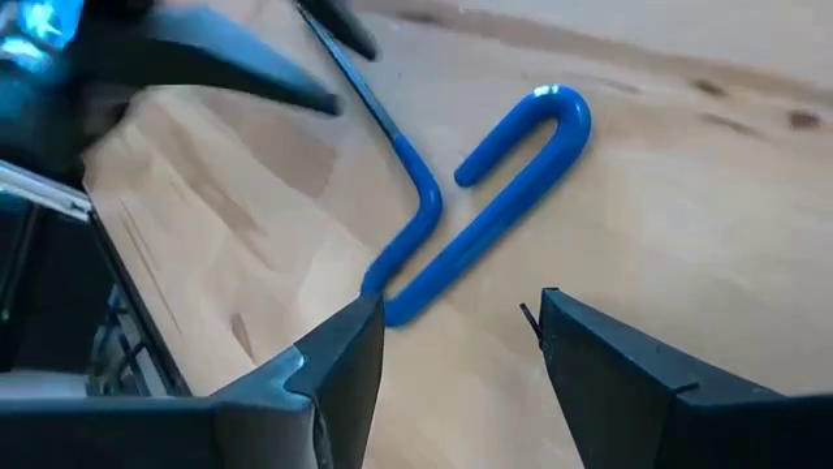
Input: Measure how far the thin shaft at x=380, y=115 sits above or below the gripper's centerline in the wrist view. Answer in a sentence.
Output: In tool coordinates, the vertical delta from the gripper's pointing axis to the thin shaft at x=380, y=115 is 1.6 inches up.
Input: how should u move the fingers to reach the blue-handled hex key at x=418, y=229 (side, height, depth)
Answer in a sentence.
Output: In the tool frame, the blue-handled hex key at x=418, y=229 is offset from the fingertips by 0.5 inches to the left, 0.1 inches up and 1.9 inches forward.
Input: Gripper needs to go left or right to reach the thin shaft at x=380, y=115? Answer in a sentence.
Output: In the photo, the thin shaft at x=380, y=115 is found to the left of the gripper.
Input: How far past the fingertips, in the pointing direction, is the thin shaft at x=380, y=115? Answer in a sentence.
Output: Ignoring sideways offset, the thin shaft at x=380, y=115 is ahead of the fingertips along the gripper's pointing direction by 3.5 inches.
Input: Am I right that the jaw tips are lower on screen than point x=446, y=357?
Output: No.
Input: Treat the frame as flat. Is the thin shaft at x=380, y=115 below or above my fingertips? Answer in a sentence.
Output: In the frame, the thin shaft at x=380, y=115 is above the fingertips.
